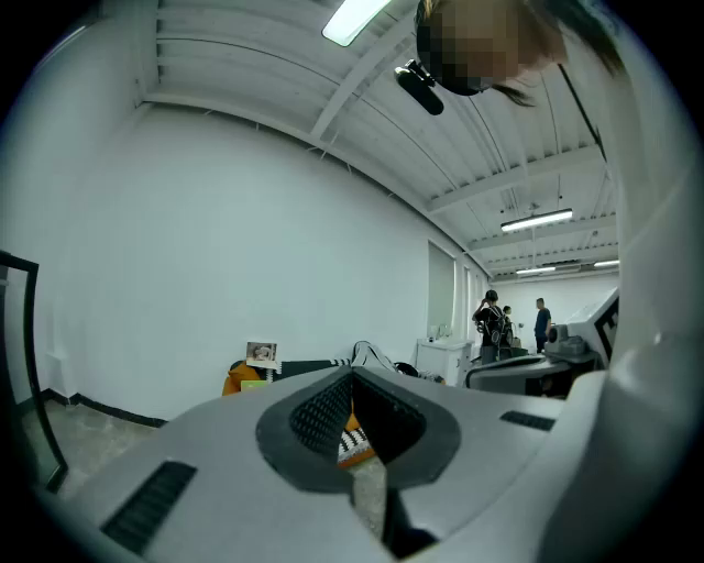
<question>Estimate the camera's range to the spot at pixel (x=263, y=301).</question>
<answer>roughly 1.16 m</answer>
<question>Depth order question: does the spot at pixel (x=433, y=199) come after the spot at pixel (x=268, y=293) going away from the camera? Reply YES or NO.</question>
<answer>YES</answer>
<question>the depth at the spot at pixel (x=347, y=192)?</question>
<answer>roughly 1.74 m</answer>
<question>From where this photo was taken, how far away is the spot at pixel (x=391, y=252)?</question>
<answer>roughly 2.02 m</answer>
<question>Kindly provide the distance between the spot at pixel (x=288, y=185) and the spot at pixel (x=391, y=252).</question>
<answer>roughly 1.37 m</answer>
<question>Depth reading at the spot at pixel (x=222, y=343)?</question>
<answer>roughly 0.95 m</answer>
